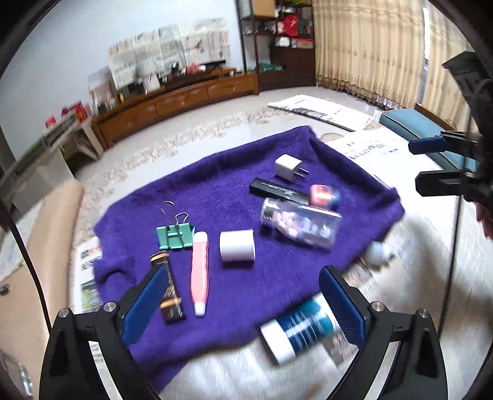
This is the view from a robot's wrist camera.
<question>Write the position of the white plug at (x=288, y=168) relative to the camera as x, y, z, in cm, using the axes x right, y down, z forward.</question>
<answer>(5.9, -6.0, 23.9)</answer>
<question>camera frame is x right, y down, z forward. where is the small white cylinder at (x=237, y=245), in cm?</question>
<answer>(-0.6, 2.8, 17.0)</answer>
